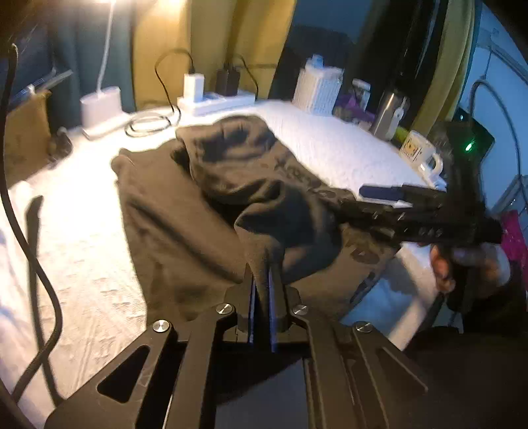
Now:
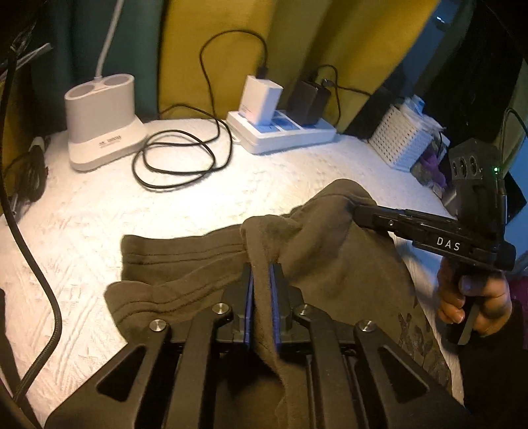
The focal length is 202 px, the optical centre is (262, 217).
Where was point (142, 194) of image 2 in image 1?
[131, 139]
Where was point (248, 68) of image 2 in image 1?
[184, 70]
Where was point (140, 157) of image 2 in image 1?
[128, 128]
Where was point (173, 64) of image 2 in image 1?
[141, 77]
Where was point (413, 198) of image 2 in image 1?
[330, 128]
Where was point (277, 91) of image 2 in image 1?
[201, 80]
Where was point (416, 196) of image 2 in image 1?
[335, 127]
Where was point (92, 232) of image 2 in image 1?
[105, 156]
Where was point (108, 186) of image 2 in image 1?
[112, 140]
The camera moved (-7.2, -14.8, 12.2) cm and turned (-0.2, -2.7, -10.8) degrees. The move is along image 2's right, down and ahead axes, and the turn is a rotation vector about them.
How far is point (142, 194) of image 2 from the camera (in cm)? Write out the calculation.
In image 1: (131, 139)
Lens distortion: too large to triangulate
Depth by eye ≈ 15.7 cm
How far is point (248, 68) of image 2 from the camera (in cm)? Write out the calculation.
In image 1: (184, 70)
Lens distortion: too large to triangulate
Depth by eye ≈ 20.2 cm
